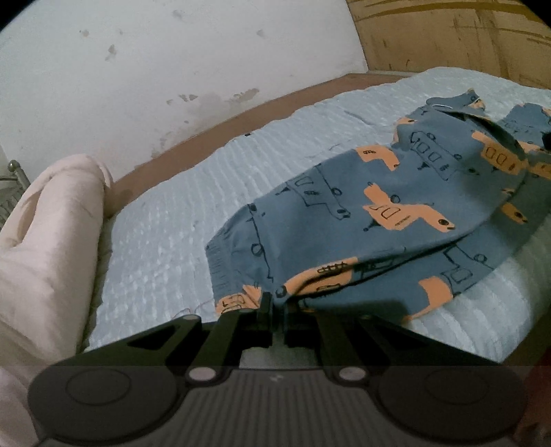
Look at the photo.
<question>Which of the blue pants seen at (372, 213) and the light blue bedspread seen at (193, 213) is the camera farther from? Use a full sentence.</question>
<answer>Checking the blue pants seen at (372, 213) against the light blue bedspread seen at (193, 213), the farther from the camera turns out to be the light blue bedspread.</answer>
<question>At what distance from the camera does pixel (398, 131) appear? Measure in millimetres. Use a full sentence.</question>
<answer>Along the camera's viewing axis, pixel (398, 131) is 290 millimetres out.</answer>
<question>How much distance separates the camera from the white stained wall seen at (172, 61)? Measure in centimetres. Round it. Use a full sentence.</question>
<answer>Looking through the camera, the white stained wall seen at (172, 61) is about 104 centimetres away.</answer>
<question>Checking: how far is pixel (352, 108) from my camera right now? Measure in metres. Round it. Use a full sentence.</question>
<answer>From the viewpoint of this photo, pixel (352, 108) is 0.51 metres away.</answer>
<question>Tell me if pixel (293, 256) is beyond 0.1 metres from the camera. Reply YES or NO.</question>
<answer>YES</answer>
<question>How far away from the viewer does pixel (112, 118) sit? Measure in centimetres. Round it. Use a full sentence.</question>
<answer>In this image, the depth of pixel (112, 118) is roughly 109 centimetres.</answer>
